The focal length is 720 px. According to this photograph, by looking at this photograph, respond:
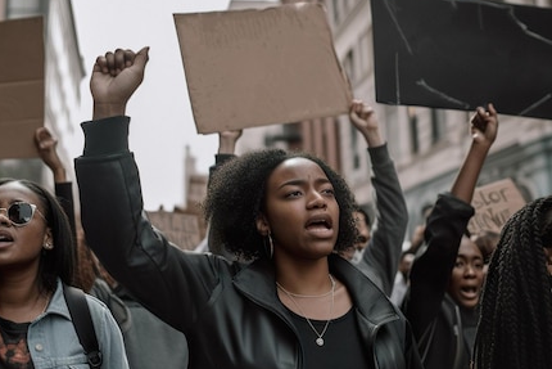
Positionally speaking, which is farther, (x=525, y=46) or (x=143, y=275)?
(x=525, y=46)

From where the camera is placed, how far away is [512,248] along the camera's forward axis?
215 centimetres

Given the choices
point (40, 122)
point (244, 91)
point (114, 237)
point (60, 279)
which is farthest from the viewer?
point (40, 122)

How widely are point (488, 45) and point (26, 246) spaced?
2.20 metres

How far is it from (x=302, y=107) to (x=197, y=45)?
0.49 m

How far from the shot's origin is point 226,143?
3431 millimetres

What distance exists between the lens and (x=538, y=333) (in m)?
1.99

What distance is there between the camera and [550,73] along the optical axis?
3342 mm

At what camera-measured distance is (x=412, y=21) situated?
3.18 meters

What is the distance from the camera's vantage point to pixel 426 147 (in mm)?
19117

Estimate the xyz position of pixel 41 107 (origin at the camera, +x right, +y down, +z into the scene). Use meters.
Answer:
(-1.11, -0.36, 3.42)

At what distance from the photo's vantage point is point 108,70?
2065mm

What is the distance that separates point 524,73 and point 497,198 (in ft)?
5.54

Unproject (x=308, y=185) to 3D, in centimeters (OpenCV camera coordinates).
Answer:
(10, 0, 213)

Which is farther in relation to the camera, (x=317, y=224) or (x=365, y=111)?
(x=365, y=111)

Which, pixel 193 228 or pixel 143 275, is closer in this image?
pixel 143 275

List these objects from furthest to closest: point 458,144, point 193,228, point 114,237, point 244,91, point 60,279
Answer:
1. point 458,144
2. point 193,228
3. point 244,91
4. point 60,279
5. point 114,237

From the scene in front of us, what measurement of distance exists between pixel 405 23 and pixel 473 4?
41cm

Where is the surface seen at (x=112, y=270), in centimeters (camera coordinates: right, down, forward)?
(-42, 22, 184)

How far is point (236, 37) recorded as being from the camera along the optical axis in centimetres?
286

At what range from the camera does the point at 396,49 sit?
308cm

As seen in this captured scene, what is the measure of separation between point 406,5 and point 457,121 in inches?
570

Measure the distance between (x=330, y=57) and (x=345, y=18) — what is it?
2261 centimetres
